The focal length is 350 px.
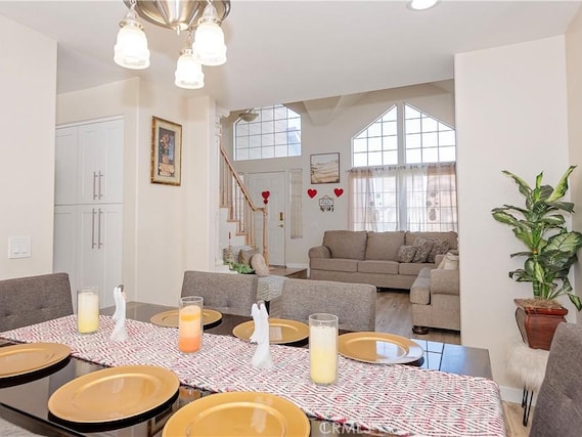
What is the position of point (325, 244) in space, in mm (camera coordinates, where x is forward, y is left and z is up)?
(6976, -675, -503)

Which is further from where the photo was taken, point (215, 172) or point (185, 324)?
point (215, 172)

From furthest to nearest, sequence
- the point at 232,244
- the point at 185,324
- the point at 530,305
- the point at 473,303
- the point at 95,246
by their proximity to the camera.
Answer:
the point at 232,244 > the point at 95,246 > the point at 473,303 > the point at 530,305 > the point at 185,324

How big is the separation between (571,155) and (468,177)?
1.90 ft

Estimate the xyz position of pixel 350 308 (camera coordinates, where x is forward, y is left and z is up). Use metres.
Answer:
(1.57, -0.26, -0.40)

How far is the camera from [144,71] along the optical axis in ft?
8.97

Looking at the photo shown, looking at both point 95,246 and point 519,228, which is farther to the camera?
point 95,246

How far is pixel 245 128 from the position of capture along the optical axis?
8.58m

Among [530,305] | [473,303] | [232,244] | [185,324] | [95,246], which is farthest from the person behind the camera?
[232,244]

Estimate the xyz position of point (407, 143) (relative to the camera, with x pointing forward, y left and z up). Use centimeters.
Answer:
(702, -228, 147)

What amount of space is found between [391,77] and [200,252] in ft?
7.46

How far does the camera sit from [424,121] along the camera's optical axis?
6922 millimetres

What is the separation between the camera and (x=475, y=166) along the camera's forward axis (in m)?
2.55

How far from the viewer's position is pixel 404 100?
7046 mm

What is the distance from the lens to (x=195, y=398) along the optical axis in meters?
0.86

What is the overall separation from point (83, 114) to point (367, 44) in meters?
2.52

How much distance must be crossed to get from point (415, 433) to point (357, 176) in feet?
22.4

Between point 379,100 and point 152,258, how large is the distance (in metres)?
5.90

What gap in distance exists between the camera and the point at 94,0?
1.80 m

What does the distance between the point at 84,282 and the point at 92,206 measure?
2.22 feet

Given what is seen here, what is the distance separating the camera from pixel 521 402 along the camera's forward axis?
241 cm

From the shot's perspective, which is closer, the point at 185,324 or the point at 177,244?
the point at 185,324

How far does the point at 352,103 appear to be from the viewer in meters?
7.46
